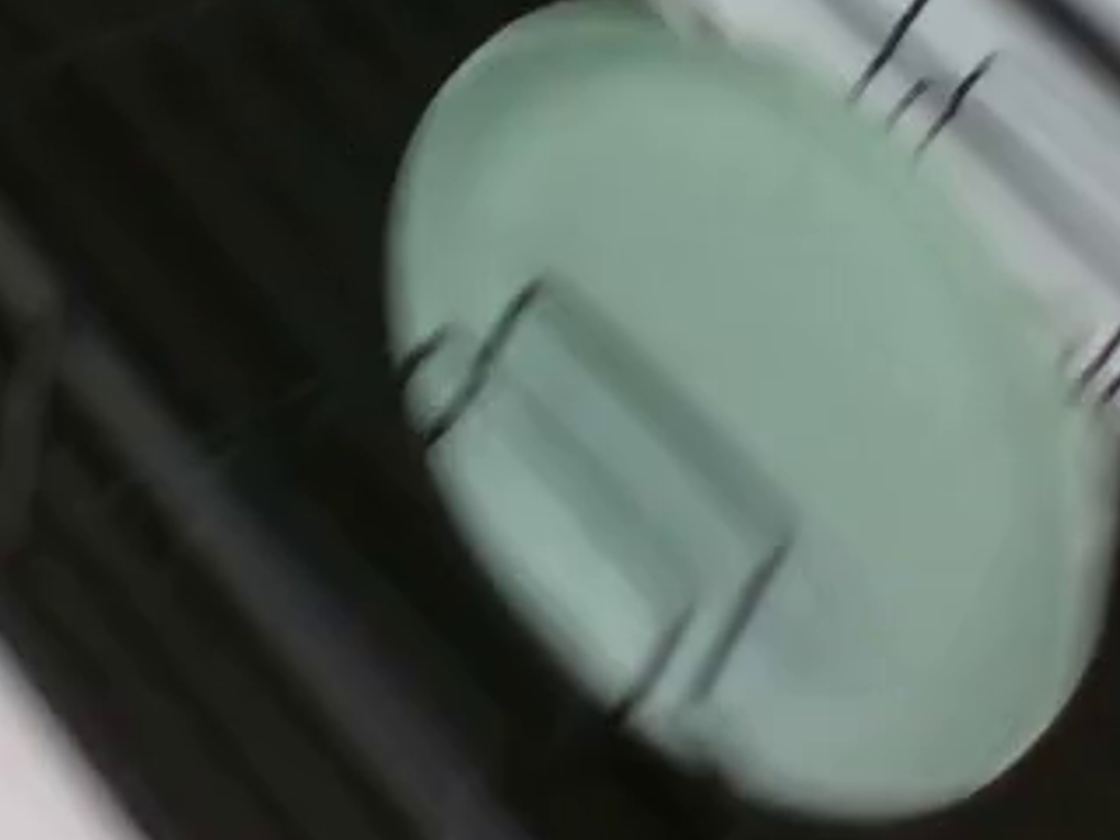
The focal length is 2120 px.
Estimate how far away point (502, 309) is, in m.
0.514
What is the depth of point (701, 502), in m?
0.489
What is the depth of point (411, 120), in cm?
61.1
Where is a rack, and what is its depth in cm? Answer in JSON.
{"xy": [36, 138], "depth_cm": 56.9}
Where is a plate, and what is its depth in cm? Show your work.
Position in the image: (757, 435)
Opposite edges: (468, 63), (1012, 762)
Apparent span = √((1012 − 468)² + (762 − 63)²) = 886 px
Actual span ≈ 19.6 cm
Depth = focal length × actual span / apparent span = 2120 × 19.6 / 886 = 46.9 cm
